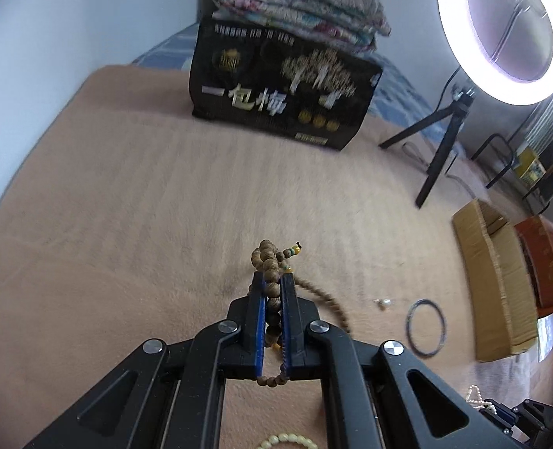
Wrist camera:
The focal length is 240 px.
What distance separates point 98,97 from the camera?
Around 27.1 centimeters.

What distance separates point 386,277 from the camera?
Around 24.5 centimeters.

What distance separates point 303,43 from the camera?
Around 22.2 centimeters.

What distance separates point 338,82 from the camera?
Around 25.9 centimeters.

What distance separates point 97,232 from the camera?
Around 18.3 centimeters.

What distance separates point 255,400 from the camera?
Around 15.2 centimeters.

